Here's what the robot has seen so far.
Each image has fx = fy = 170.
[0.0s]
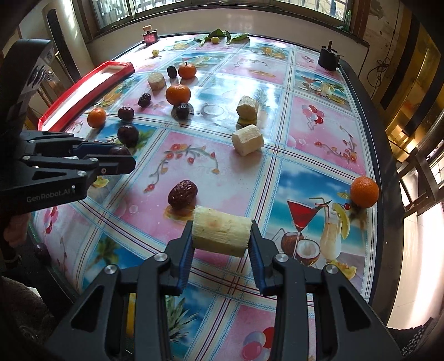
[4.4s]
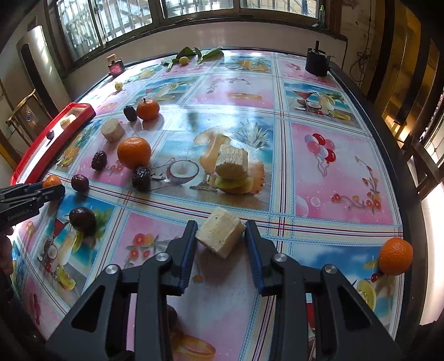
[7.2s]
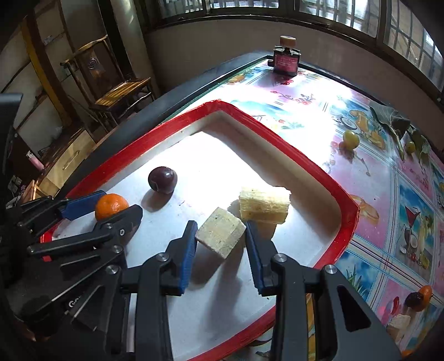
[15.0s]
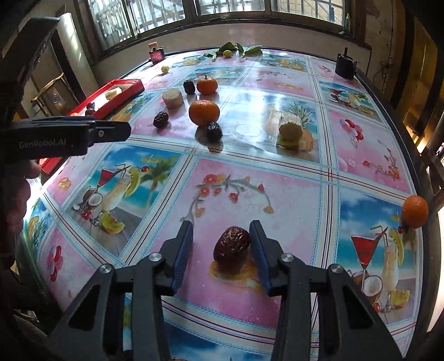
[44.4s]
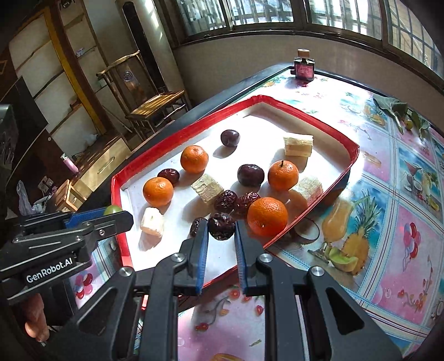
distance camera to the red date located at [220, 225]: 108 mm
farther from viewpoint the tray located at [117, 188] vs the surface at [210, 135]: the surface at [210, 135]
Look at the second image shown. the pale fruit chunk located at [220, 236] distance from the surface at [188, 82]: 295 mm
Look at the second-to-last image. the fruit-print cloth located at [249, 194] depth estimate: 142 mm
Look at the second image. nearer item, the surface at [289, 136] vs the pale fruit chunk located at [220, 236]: the pale fruit chunk located at [220, 236]
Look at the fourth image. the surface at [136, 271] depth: 63 mm
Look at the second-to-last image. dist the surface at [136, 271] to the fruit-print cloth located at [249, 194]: 105 mm
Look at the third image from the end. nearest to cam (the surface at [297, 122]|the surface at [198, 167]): the surface at [198, 167]
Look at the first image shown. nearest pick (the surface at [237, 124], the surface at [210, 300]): the surface at [210, 300]
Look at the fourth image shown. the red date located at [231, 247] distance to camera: 102 mm
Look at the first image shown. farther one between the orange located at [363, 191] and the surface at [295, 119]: the surface at [295, 119]
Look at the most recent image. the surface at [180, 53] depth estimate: 1361 mm
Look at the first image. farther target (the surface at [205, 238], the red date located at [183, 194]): the red date located at [183, 194]
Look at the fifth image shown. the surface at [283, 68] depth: 418 mm
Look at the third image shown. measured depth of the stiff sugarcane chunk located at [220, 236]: 96 mm
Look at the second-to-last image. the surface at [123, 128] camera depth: 125 mm
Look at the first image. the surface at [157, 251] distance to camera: 132 mm
